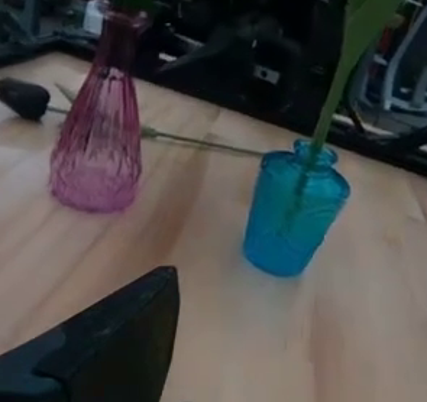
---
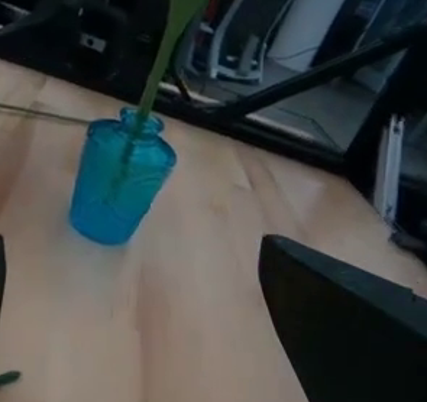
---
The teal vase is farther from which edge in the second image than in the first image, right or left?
Right
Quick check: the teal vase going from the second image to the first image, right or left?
Right
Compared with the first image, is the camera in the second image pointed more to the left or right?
Right
